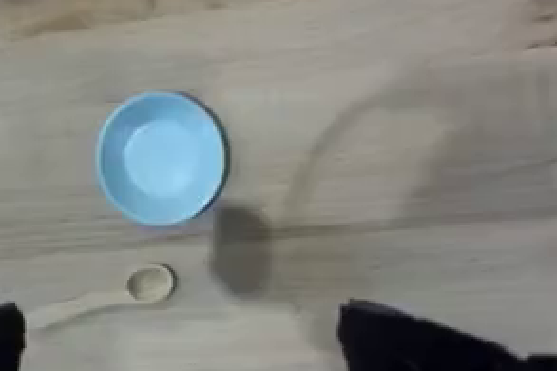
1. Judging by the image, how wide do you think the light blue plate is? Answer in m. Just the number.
0.08
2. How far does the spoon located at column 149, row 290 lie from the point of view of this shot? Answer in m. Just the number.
0.44
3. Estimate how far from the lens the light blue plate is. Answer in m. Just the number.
0.42
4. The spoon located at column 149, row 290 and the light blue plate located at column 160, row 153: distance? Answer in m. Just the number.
0.09
